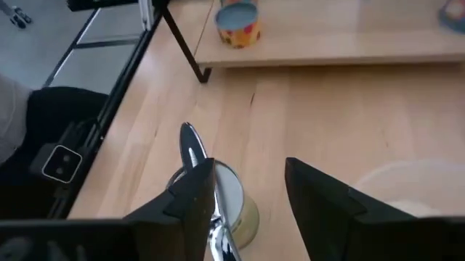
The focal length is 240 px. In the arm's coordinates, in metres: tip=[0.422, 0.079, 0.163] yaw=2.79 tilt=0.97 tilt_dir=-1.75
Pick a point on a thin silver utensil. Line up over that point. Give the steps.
Thin silver utensil: at (194, 148)
Where the gripper would land: (281, 234)
Gap right in the image ≈ -0.058 m
Gap up in the image ≈ 0.050 m
Image right, in the arm's axes = (cos(yaw), sin(yaw)) = (cos(2.79), sin(2.79)) = (-0.939, 0.344)
Image up, in the arm's axes = (-sin(yaw), cos(yaw)) = (-0.344, -0.939)
Move = gap right × image right + gap up × image up = -0.058 × (-0.939, 0.344) + 0.050 × (-0.344, -0.939) = (0.037, -0.067) m
New position = tip + move = (0.422, 0.079) + (0.037, -0.067) = (0.459, 0.012) m
Length of the move = √(0.037² + (-0.067)²) = 0.077 m
Lined up before moving (within 0.02 m)? 0.077 ≥ 0.02, so no
